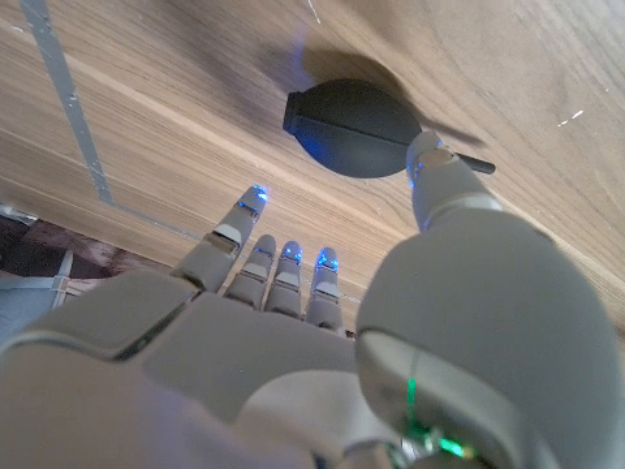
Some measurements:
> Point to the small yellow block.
small yellow block not visible
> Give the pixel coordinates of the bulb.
<358, 129>
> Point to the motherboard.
not visible
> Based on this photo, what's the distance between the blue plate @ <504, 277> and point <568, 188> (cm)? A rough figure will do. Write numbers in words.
no blue plate visible
